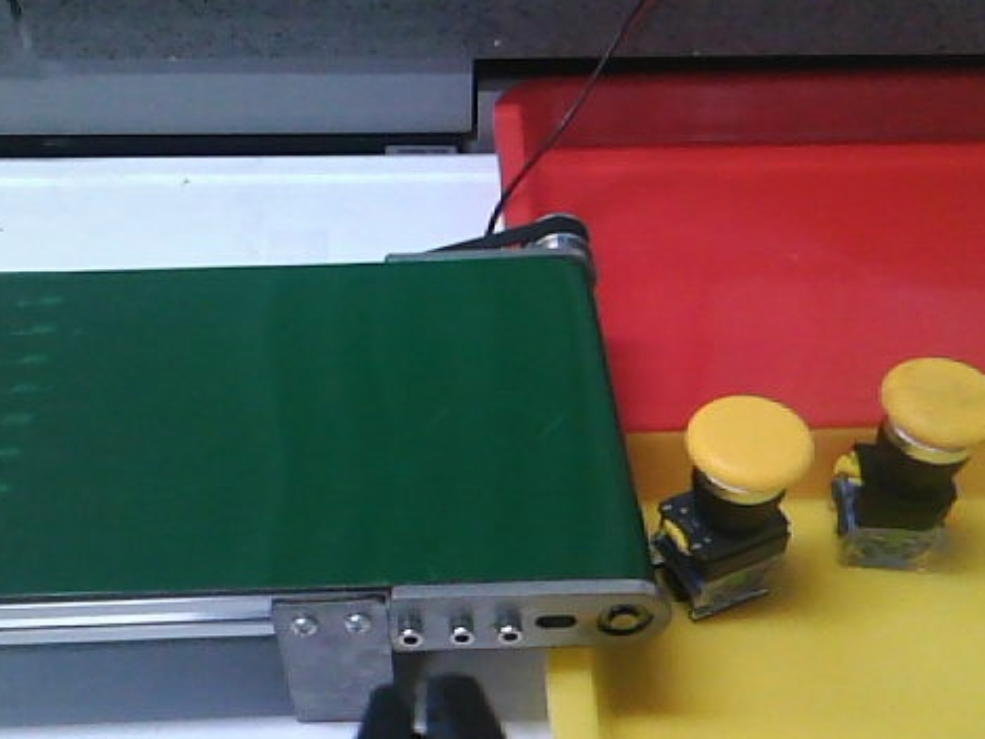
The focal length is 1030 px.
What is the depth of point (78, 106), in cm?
55.0
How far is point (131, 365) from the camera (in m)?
0.354
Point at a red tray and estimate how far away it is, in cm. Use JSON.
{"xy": [802, 230], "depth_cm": 51.0}
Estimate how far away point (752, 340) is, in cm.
46.0
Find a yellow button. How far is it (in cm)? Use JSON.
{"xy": [748, 441], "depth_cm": 31.7}
